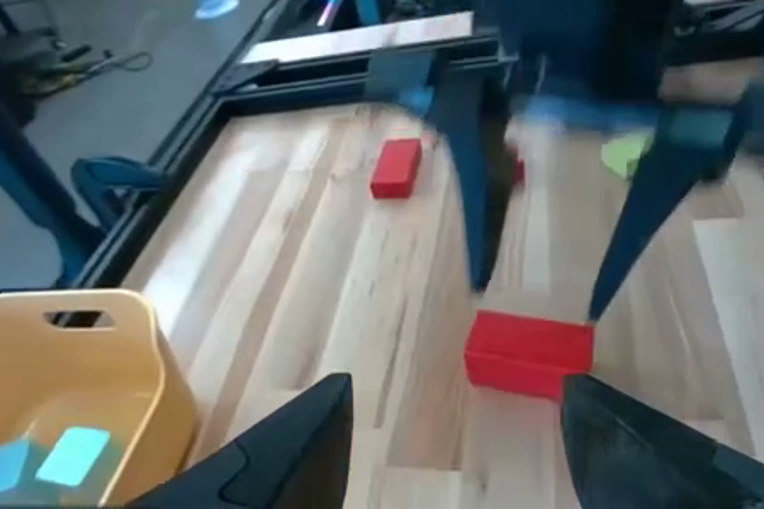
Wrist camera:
In the picture, would the red block located at (x=523, y=350) be moved right or left to get to the orange bin located at (x=4, y=377)?
=> Left.
With the teal cube located at (x=78, y=467) as the goal, is the required motion of the red block located at (x=523, y=350) to the left or to the right in the image?
=> Left.
Against the teal cube located at (x=78, y=467), is the red block located at (x=523, y=350) down or up in the picture?
=> Up.
